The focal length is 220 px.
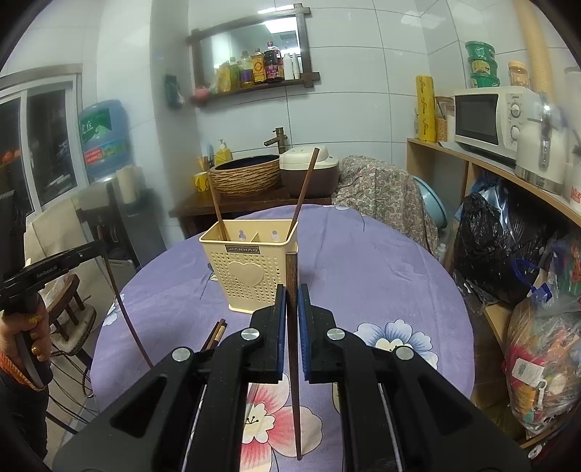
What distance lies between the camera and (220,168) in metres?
1.107

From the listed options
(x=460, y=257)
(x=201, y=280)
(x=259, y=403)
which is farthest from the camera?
(x=460, y=257)

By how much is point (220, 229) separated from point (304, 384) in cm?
27.7

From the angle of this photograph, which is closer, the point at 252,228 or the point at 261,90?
the point at 252,228

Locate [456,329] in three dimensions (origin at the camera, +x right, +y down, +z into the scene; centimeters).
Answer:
(27.1, 15.7, 26.8)

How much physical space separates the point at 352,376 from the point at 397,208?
90.3 centimetres

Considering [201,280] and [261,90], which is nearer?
[201,280]

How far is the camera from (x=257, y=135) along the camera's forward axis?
4.040 feet

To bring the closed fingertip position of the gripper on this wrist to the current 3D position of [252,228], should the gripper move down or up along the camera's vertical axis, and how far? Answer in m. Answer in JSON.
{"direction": "up", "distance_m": 0.046}

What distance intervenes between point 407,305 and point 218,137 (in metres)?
1.345

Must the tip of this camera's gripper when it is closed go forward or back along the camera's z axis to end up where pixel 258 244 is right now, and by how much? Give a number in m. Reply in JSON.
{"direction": "forward", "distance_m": 0.164}

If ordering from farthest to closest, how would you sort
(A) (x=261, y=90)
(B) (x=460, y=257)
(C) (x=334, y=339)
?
(A) (x=261, y=90), (B) (x=460, y=257), (C) (x=334, y=339)

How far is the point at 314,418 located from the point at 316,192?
771 mm

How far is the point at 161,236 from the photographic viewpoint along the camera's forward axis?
1.161 metres

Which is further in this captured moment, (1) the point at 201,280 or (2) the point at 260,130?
(2) the point at 260,130

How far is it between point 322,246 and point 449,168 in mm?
966

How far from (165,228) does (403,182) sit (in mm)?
1234

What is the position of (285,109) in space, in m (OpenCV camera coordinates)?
(-0.030, -0.712, 1.140)

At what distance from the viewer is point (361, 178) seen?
2.756ft

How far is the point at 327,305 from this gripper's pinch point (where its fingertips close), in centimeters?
27.1

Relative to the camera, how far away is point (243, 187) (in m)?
0.950

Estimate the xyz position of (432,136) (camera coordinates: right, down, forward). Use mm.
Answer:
(719, -497, 891)

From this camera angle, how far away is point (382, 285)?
39.7 cm

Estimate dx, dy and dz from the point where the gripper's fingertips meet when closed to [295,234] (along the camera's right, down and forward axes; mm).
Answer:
(5, -37, 193)

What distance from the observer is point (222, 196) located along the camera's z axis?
104.7cm

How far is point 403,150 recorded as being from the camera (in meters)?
1.149

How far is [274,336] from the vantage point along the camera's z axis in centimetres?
7.6
